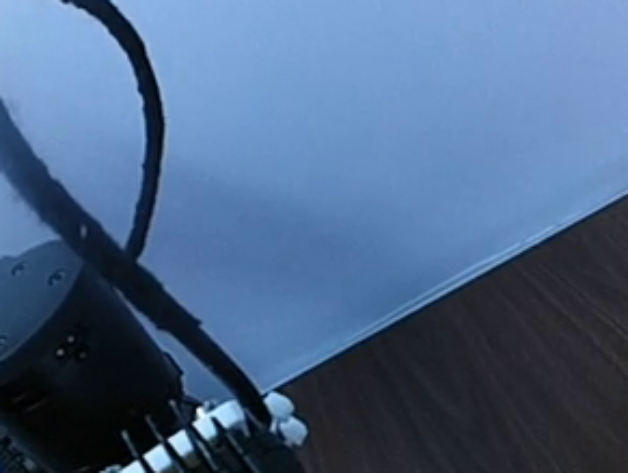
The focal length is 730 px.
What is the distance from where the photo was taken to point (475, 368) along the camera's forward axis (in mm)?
651

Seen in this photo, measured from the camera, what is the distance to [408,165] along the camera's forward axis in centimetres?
73.0

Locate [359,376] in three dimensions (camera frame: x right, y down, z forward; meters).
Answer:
(0.043, 0.137, 0.708)

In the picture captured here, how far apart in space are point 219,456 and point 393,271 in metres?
0.657

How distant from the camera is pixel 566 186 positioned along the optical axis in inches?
31.21

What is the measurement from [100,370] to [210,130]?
0.481m

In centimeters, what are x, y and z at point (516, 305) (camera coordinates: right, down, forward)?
(19.6, 6.7, 69.0)

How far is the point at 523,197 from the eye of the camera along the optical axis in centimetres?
78.3

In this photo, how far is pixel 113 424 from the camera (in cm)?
20.6

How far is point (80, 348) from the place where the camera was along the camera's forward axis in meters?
0.198

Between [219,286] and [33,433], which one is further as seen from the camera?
[219,286]

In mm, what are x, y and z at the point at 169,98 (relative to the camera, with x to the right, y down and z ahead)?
(-130, -122, 639)

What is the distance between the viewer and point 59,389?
195 mm

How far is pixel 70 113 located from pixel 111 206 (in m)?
0.096

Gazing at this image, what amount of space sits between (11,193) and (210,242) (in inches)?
7.81

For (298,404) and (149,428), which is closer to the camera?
(149,428)

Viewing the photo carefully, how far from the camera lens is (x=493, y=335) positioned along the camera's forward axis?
0.671 m

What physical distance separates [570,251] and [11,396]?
62.6 centimetres

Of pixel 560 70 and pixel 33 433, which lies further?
pixel 560 70

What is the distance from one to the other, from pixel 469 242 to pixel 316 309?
182 mm

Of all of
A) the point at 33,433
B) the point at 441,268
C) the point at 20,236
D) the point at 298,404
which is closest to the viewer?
the point at 33,433

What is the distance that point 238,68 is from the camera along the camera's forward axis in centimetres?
64.2

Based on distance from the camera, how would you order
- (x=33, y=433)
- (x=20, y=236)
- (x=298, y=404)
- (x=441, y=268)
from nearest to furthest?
(x=33, y=433) < (x=20, y=236) < (x=298, y=404) < (x=441, y=268)
